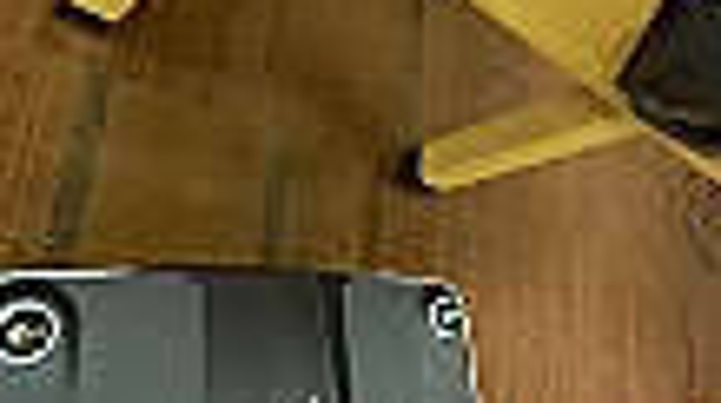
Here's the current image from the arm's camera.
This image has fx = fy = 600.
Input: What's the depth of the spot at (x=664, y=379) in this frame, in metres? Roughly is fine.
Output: 1.80 metres from the camera.
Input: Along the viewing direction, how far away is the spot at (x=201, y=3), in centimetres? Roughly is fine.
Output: I'd say 105 centimetres.
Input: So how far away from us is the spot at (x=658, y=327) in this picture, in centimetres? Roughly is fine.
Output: I'd estimate 184 centimetres.
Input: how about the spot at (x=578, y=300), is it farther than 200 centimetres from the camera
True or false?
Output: False.
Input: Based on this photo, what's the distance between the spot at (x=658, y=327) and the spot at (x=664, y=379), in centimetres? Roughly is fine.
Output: My estimate is 16 centimetres.
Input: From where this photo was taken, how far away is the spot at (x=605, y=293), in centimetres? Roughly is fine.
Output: 168 centimetres, roughly.
